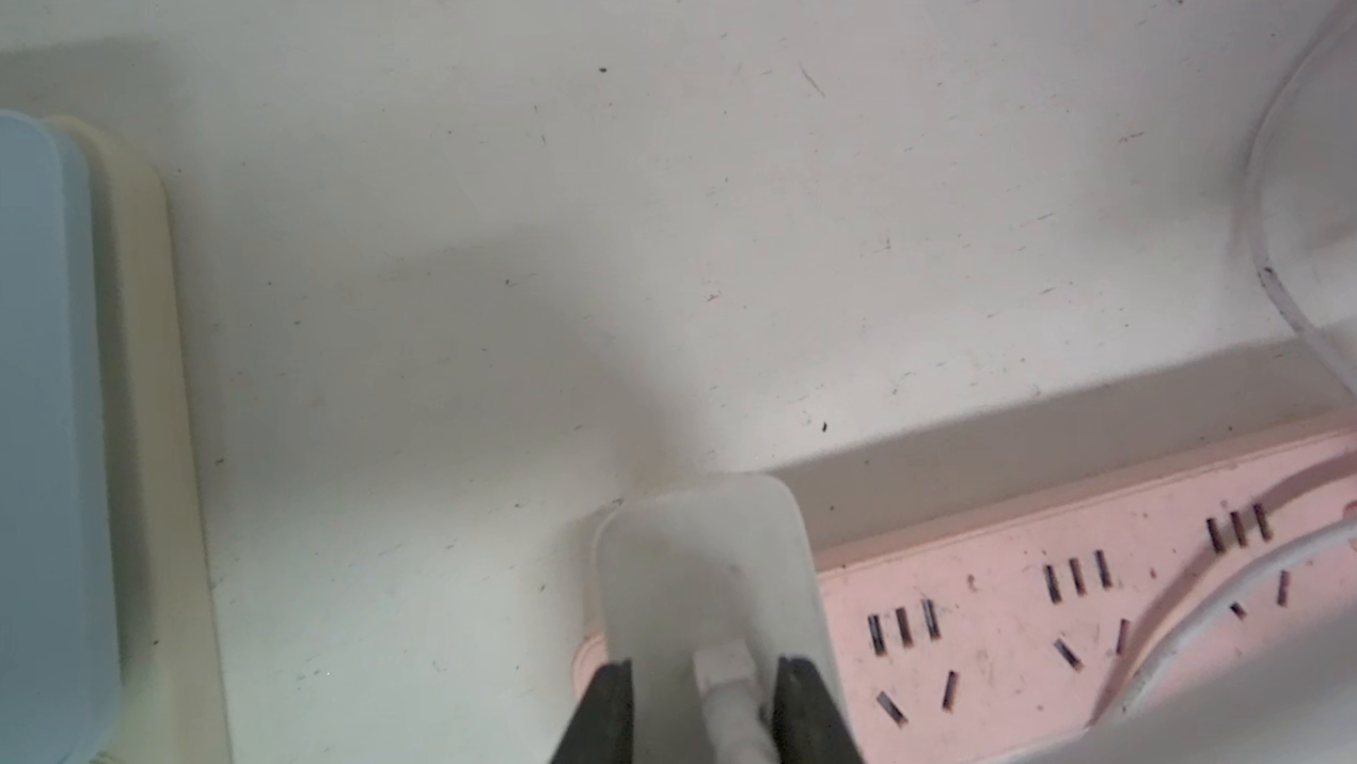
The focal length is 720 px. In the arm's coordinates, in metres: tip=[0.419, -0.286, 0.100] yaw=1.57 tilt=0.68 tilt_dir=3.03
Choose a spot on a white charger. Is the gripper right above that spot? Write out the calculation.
White charger: pixel (693, 568)
Going straight down, the gripper lands at: (707, 698)
Offset right in the image: about -0.001 m
Offset up in the image: about 0.015 m
Image right, in the arm's axes = (cos(yaw), sin(yaw)) = (cos(1.57), sin(1.57)) = (0.001, 1.000)
Image up, in the arm's axes = (-sin(yaw), cos(yaw)) = (-1.000, 0.001)
Move = offset right * image right + offset up * image up = -0.001 * (0.001, 1.000) + 0.015 * (-1.000, 0.001) = (-0.015, -0.001) m
Goal = tip + move = (0.419, -0.286) + (-0.015, -0.001) = (0.404, -0.287) m
Distance to move = sqrt((-0.015)^2 + (-0.001)^2) = 0.015 m
Lined up (within 0.02 m)? 0.015 < 0.02, so yes
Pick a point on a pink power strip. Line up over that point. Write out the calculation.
Pink power strip: pixel (1079, 659)
Going straight down, the gripper lands at: (707, 698)
Offset right in the image: about 0.090 m
Offset up in the image: about -0.013 m (measured parallel to the ground, though from here the point appears above the landing spot)
Image right, in the arm's axes = (cos(yaw), sin(yaw)) = (cos(1.57), sin(1.57)) = (0.001, 1.000)
Image up, in the arm's axes = (-sin(yaw), cos(yaw)) = (-1.000, 0.001)
Move = offset right * image right + offset up * image up = 0.090 * (0.001, 1.000) + (-0.013) * (-1.000, 0.001) = (0.013, 0.090) m
Goal = tip + move = (0.419, -0.286) + (0.013, 0.090) = (0.432, -0.196) m
Distance to move = sqrt(0.013^2 + 0.090^2) = 0.091 m
Lined up before the move (within 0.02 m)? 0.091 >= 0.02, so no
